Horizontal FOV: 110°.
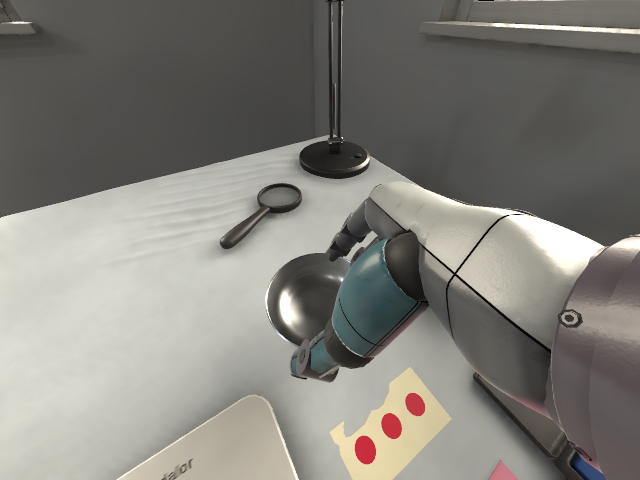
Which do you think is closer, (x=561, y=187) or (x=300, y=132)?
(x=561, y=187)

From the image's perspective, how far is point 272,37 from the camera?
4.203ft

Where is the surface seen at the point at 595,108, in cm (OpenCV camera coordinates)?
(70.4, -33.6, 57.5)

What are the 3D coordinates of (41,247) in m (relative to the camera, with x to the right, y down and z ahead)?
(-0.436, 0.012, 0.352)

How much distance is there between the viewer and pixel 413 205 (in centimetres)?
10.3

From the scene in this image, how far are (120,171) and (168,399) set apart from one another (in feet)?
5.165

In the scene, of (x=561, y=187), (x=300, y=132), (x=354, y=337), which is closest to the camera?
(x=354, y=337)

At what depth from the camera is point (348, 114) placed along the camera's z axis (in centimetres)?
138.0

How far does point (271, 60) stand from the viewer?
1346mm

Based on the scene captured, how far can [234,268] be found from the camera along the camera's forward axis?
32.3 centimetres

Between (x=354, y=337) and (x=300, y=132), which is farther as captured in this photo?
(x=300, y=132)

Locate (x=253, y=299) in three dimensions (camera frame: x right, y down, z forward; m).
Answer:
(-0.085, 0.076, 0.288)

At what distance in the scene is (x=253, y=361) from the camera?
23.8cm

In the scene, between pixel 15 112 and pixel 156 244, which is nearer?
pixel 156 244

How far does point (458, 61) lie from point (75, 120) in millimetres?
1690

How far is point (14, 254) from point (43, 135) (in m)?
1.219

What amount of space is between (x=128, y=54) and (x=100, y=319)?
1379 mm

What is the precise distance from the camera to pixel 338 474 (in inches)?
7.09

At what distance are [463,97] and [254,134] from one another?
1.243 metres

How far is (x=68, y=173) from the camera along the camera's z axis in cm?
118.7

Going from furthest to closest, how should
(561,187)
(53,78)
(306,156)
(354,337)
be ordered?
(53,78) > (561,187) > (306,156) > (354,337)

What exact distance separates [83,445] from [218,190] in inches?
15.11

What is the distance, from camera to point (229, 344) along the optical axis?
0.251 meters
